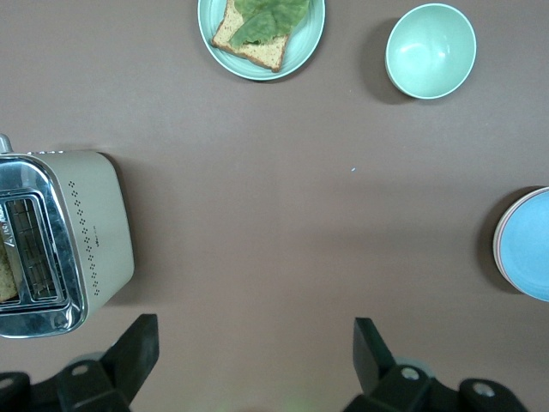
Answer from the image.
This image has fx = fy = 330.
How far is the toaster @ 67,255 in front of your fingers, counting only the gripper's forward direction?
A) 102 cm
B) 27 cm
C) 53 cm
Answer: B)
What is the lateral distance, with direction, from the gripper tips to the toaster @ 67,255?
A) right 27 cm
B) left 27 cm
Answer: B)
